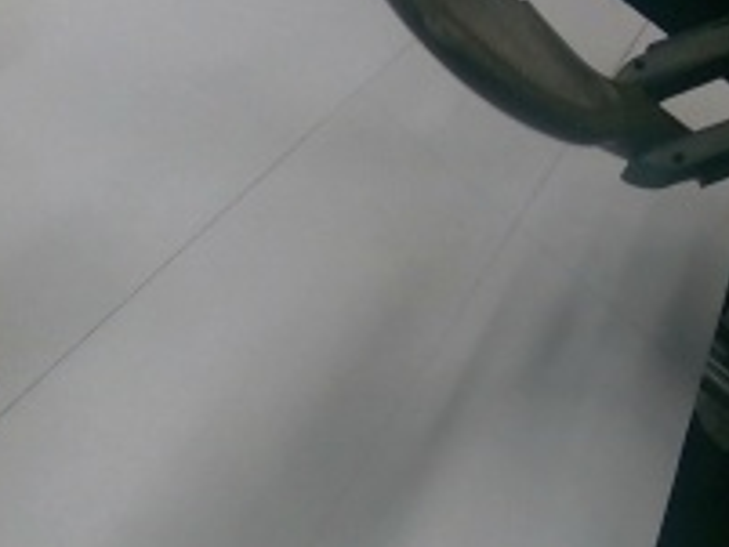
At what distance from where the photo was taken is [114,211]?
0.858 ft

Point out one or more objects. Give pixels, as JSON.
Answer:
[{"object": "comb", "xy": [491, 27]}]

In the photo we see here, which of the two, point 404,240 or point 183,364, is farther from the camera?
point 404,240

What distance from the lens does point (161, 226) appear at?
0.877 feet

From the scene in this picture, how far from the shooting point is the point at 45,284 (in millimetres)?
236

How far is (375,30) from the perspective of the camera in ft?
1.262

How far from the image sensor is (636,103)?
0.226m

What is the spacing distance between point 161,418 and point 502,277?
0.162 metres

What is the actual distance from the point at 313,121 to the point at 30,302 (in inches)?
5.74

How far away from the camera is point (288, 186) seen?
0.304 m

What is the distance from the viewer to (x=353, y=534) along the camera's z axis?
0.241 metres

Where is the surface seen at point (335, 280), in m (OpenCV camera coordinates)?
(-0.011, 0.003, 0.291)

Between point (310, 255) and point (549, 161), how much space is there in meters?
0.159

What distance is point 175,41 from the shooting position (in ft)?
1.044

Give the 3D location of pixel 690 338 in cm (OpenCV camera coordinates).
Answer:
(15.0, 3.0, 37.3)

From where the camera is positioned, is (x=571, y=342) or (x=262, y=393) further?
(x=571, y=342)

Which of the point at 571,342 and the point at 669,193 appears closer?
the point at 571,342

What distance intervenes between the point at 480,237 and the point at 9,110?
192 millimetres
